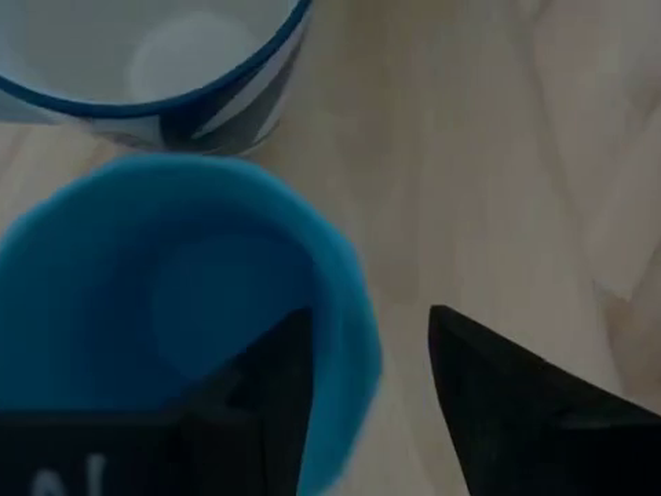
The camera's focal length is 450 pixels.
What up/down adjustment of the end effector, in its own frame, centers it on the blue mug at pixel (156,331)? I need it in metres. Use signs: + is down.
0.026
What's the approach-axis offset to the blue mug at pixel (156,331) from the fingertips? I need it in metres.
0.043
Side offset from my fingertips to the blue mug at pixel (156,331)? I need it in metres. Count right as positive.
-0.075
